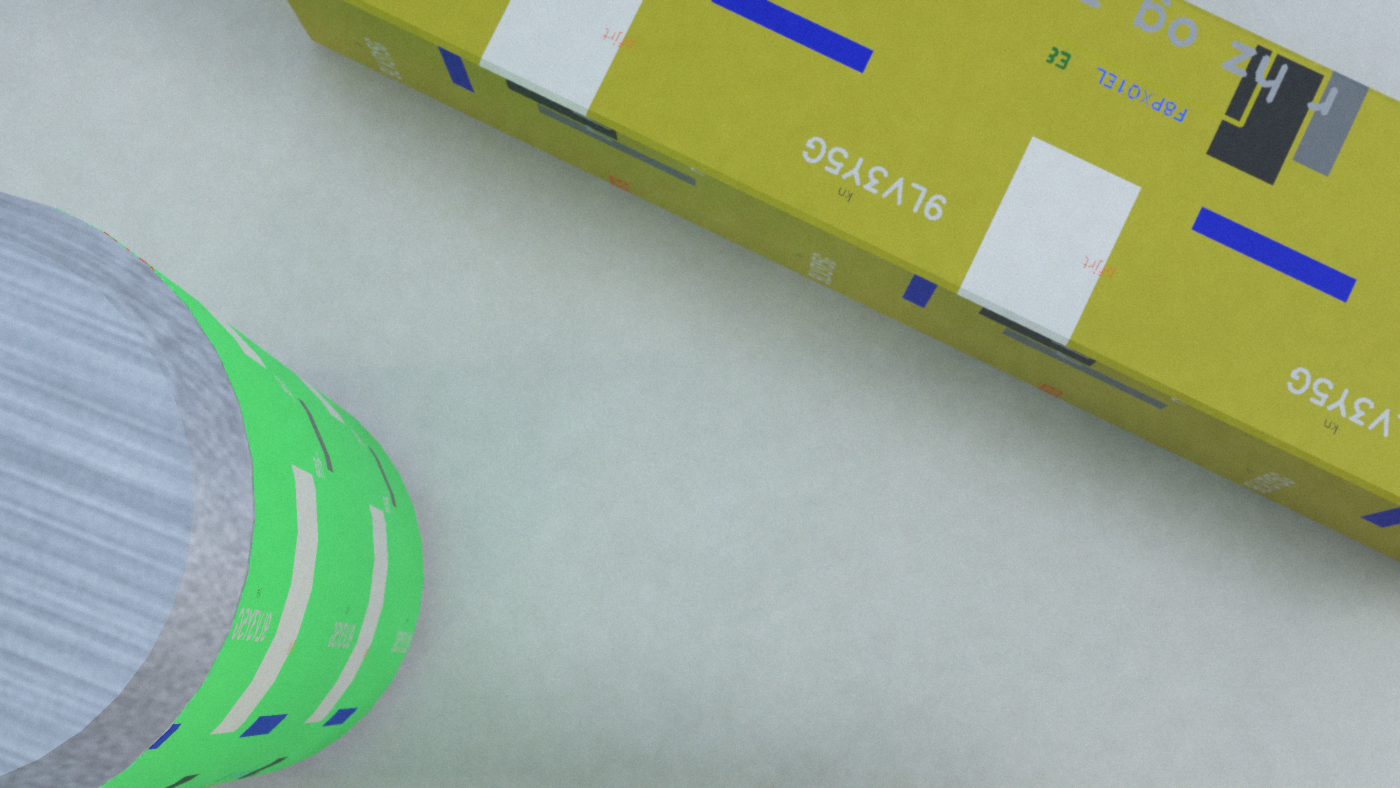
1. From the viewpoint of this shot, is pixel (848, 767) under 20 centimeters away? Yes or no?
no
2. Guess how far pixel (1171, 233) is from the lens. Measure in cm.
29.9 centimeters
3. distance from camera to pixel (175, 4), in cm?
34.1 centimeters
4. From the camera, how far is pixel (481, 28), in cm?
30.1 centimeters
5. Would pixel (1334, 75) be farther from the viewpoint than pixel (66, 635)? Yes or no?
yes
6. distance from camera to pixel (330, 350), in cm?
33.6 centimeters
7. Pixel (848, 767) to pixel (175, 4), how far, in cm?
13.6 centimeters
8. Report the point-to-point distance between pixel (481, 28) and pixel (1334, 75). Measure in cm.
10.1 centimeters
